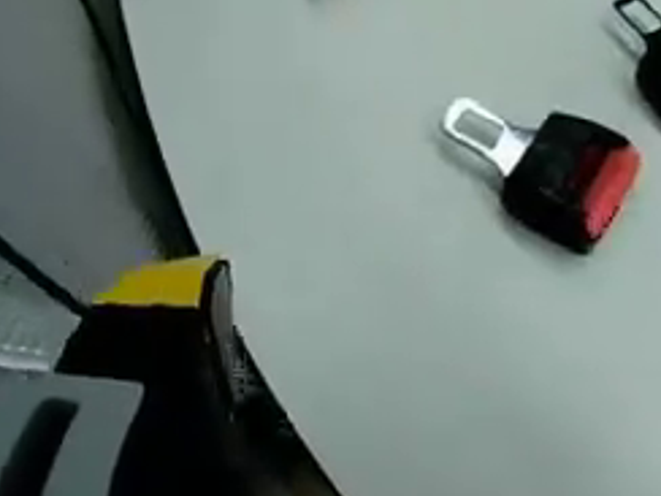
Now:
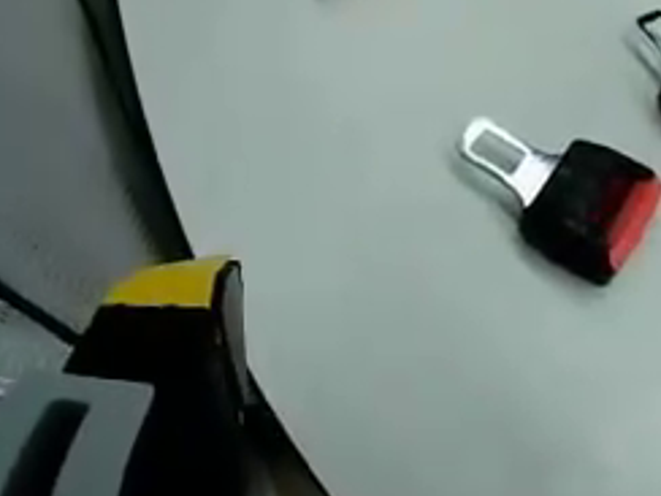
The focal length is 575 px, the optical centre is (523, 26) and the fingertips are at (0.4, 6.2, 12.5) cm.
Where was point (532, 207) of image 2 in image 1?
[511, 178]
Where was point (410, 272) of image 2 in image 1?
[397, 247]
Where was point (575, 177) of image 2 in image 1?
[552, 148]
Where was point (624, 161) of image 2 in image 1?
[599, 130]
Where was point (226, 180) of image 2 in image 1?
[225, 172]
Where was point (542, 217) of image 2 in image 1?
[520, 186]
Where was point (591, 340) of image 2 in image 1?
[575, 308]
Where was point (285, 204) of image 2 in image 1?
[281, 191]
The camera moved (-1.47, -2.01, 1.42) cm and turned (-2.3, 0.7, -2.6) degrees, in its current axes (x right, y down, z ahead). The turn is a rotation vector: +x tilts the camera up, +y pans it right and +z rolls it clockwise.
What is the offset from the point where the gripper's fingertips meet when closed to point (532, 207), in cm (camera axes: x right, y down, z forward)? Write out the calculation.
Same point in image 1: (511, 178)
Lens distortion: small
Corrected for the turn = (511, 178) rotated by (2.3, -0.7, 2.6) degrees = (498, 153)
Disparity in y = 153 − 207 = -54 px
Pixels from centre = 153 − 26 = 127 px
Depth = (focal length × move down − pixels from centre × move ahead) / disparity = (575 × (-2.01) − 127 × 1.42) / (-54) = (-1155.75 − 180.34) / (-54) = -1336.09 / (-54) = 24.7 cm
Right of the camera ≈ 0.4 cm
Down from the camera ≈ 8.1 cm
From the fingertips = (right, down, depth) − fingertips = (0.4, 8.1, 24.7) − (0.4, 6.2, 12.5) = (0.0, 1.9, 12.2) cm
Between the fingers? no
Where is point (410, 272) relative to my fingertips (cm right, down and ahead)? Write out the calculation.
Same point in image 1: (397, 247)
Lens distortion: too large to triangulate
Depth ≈ 22.9 cm
Right of the camera ≈ -4.9 cm
Down from the camera ≈ 10.6 cm
From the fingertips = (right, down, depth) − fingertips = (-4.9, 10.6, 22.9) − (0.4, 6.2, 12.5) = (-5.3, 4.4, 10.4) cm
Between the fingers? no
